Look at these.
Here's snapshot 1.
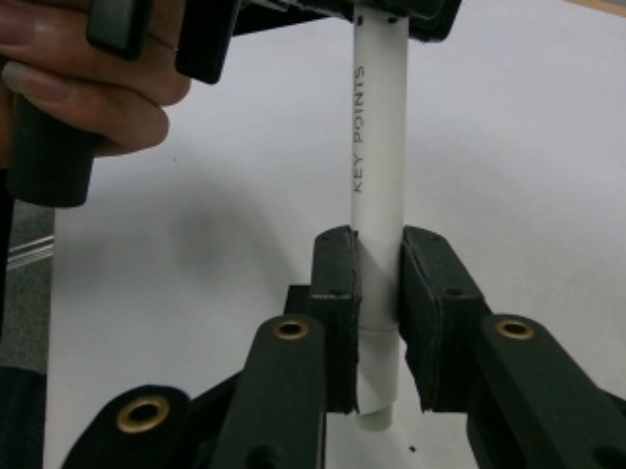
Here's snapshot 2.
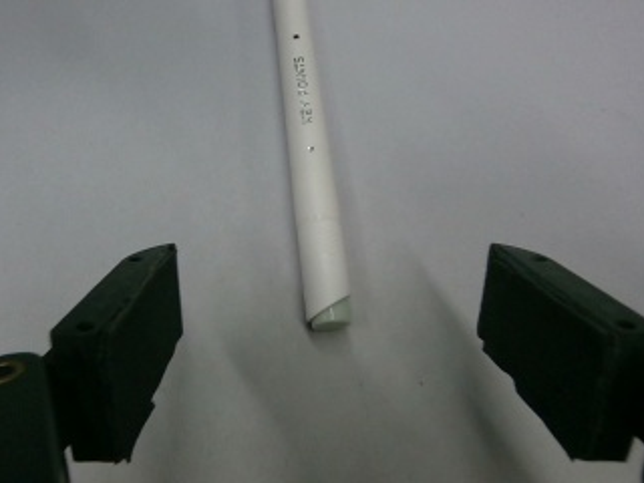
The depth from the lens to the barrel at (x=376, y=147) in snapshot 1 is three inches.
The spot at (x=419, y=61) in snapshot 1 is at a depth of fourteen inches.
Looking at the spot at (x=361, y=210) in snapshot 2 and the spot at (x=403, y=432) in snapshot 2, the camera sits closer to the spot at (x=403, y=432) in snapshot 2.
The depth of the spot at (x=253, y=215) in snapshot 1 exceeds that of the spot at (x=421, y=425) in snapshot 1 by four inches.
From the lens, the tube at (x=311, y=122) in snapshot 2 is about six inches away.
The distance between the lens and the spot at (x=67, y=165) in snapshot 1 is six inches.
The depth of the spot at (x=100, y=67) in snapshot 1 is five inches.
